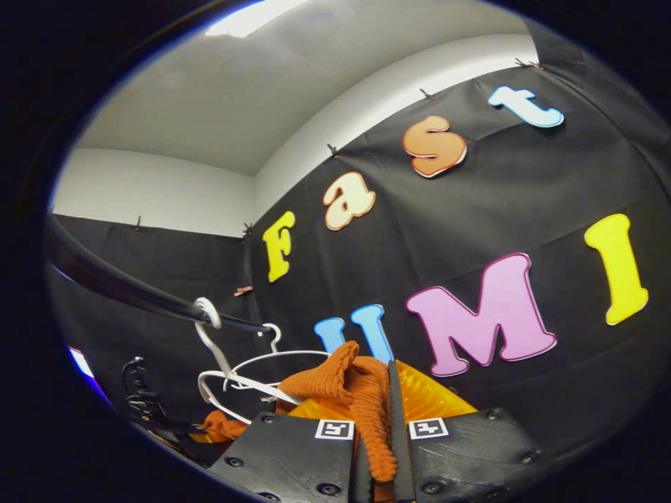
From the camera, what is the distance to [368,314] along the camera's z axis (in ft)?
2.217

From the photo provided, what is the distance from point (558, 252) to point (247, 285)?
1.429m

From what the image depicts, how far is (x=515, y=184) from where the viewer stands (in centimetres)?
41.6

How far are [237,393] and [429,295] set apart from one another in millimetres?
1103

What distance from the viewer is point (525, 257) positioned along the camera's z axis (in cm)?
37.3

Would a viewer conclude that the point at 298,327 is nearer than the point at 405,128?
No

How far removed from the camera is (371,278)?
69.8 cm

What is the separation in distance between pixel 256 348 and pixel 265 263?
1.759 feet

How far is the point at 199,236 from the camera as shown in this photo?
1.283 meters

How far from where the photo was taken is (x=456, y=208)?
1.756 feet

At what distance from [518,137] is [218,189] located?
2.494 meters

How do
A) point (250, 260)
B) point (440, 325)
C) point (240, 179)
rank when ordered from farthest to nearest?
point (240, 179) > point (250, 260) > point (440, 325)

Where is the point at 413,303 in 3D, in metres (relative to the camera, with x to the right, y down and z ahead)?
(0.211, 0.164, 0.571)

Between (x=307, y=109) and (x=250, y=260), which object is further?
(x=307, y=109)

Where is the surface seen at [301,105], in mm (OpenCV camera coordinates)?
(-444, -1704, 1825)

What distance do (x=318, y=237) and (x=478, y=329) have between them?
695mm

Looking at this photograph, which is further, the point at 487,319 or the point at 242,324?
the point at 487,319

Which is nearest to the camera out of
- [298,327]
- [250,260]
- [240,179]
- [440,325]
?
[440,325]

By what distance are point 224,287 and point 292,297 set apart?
0.513 meters

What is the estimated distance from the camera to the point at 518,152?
40.7 centimetres

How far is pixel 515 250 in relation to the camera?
397mm

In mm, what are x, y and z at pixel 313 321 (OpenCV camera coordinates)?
(-96, 312, 851)

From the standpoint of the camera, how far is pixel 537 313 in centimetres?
32.6
